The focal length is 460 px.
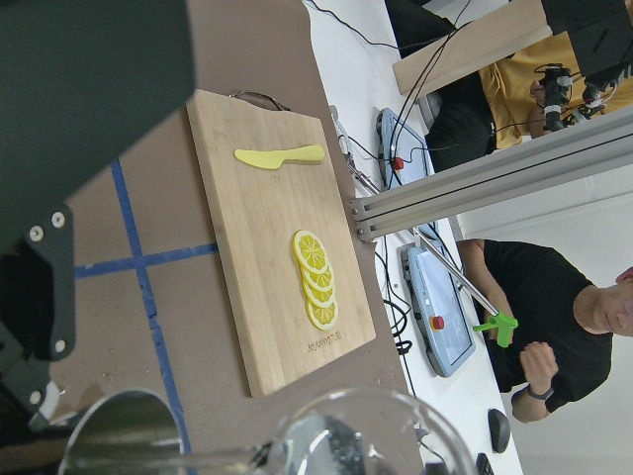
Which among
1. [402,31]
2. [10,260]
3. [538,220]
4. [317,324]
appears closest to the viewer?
[10,260]

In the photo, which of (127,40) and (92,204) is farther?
(92,204)

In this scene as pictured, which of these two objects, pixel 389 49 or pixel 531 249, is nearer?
pixel 389 49

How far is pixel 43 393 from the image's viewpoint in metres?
0.16

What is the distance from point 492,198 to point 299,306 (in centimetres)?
28.4

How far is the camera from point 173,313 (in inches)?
16.42

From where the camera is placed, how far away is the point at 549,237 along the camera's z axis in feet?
7.60

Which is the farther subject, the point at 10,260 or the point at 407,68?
the point at 407,68

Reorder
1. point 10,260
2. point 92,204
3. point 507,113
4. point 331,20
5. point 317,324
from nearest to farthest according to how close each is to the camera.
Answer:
point 10,260 < point 92,204 < point 317,324 < point 331,20 < point 507,113

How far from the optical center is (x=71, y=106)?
2.55 inches

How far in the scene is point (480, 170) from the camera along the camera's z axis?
0.59 m

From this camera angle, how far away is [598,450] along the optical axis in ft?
7.55

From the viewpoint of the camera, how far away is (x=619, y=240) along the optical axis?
2155 mm

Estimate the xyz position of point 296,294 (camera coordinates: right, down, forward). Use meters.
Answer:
(-0.025, 0.068, 0.531)

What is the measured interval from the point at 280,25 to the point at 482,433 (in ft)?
3.41

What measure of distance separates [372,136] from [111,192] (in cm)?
77.6

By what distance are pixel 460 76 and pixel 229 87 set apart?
0.91m

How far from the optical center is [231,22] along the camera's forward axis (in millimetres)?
597

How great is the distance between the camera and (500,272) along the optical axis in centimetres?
145.9

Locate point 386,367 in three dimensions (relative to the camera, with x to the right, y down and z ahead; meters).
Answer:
(0.102, 0.195, 0.678)

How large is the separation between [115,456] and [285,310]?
0.37 meters

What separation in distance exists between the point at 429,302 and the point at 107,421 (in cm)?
94.3

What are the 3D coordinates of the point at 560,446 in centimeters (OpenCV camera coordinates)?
(128.1, 111.3, 240.5)
